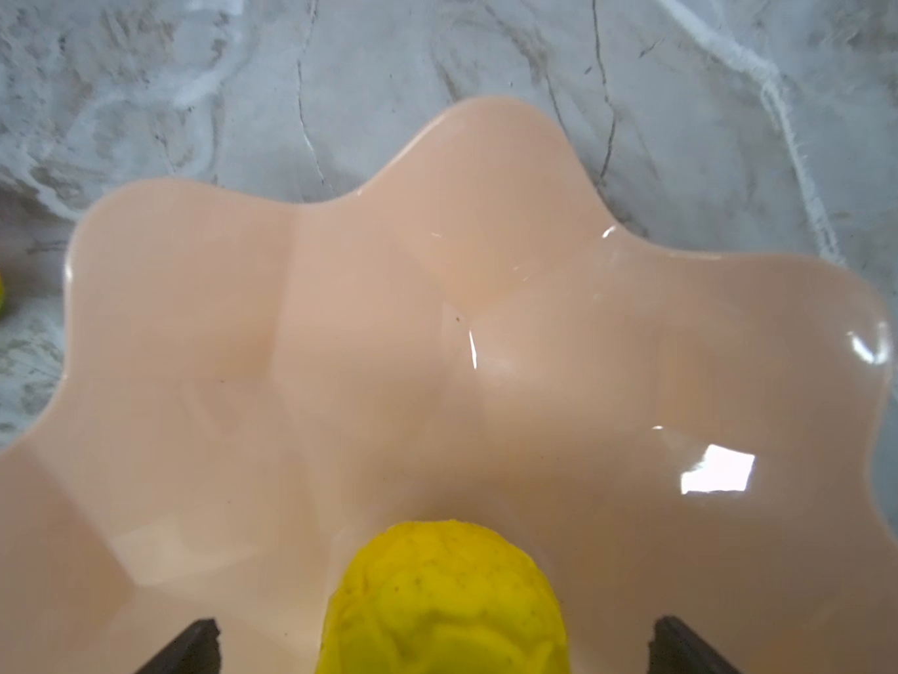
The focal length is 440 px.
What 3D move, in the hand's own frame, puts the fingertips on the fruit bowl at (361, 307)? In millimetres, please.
22 millimetres to the left; 46 millimetres up; 72 millimetres forward.
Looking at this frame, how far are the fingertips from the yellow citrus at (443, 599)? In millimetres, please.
9 millimetres.
